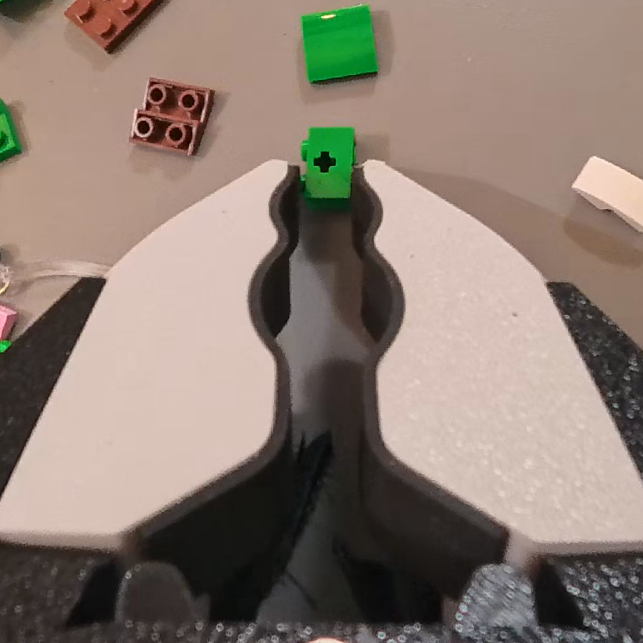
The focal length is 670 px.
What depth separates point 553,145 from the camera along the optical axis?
139 mm

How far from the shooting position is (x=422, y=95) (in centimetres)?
14.5

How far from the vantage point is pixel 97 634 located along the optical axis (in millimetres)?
57

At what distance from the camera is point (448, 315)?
0.090 metres

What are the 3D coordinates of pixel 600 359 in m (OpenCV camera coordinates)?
(0.035, 0.004, 0.085)

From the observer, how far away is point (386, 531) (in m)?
0.079

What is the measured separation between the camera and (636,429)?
0.077 m

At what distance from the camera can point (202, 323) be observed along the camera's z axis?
0.089 metres

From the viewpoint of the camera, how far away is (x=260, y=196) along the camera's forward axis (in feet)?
0.364

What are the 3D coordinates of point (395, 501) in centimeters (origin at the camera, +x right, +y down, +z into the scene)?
(0.8, 1.8, 7.5)

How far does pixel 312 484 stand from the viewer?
0.453ft
